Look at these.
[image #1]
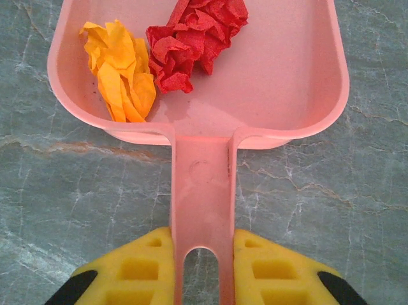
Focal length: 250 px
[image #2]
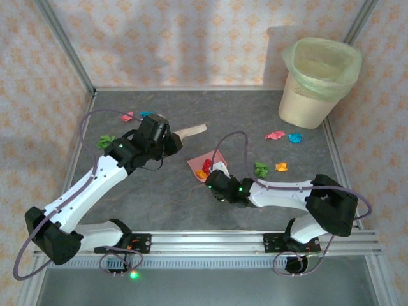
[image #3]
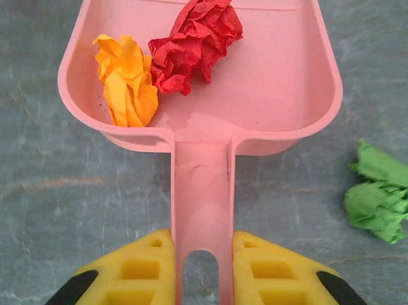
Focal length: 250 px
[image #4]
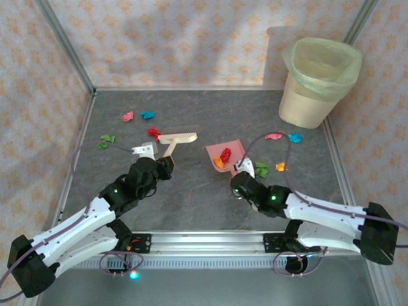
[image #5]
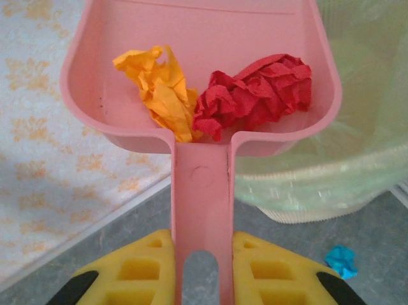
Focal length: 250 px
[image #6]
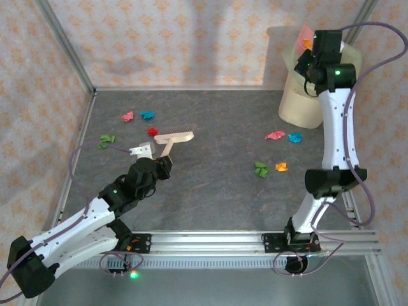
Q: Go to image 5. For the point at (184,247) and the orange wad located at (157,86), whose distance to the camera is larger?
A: Of the point at (184,247) and the orange wad located at (157,86), the more distant from the viewpoint is the orange wad located at (157,86).
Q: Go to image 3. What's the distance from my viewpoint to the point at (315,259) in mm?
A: The point at (315,259) sits 181 millimeters from the camera.
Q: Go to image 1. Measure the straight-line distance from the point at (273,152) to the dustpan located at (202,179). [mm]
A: From the point at (273,152) to the dustpan located at (202,179) it is 57 millimeters.
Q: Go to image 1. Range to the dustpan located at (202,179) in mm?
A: The dustpan located at (202,179) is at a depth of 98 millimeters.
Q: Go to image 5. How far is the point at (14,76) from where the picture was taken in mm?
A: The camera is separated from the point at (14,76) by 313 millimeters.
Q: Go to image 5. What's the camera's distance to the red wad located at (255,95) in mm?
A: Looking through the camera, the red wad located at (255,95) is about 123 millimeters away.
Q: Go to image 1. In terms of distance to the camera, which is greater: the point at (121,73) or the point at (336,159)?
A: Of the point at (121,73) and the point at (336,159), the one farther from the camera is the point at (336,159).
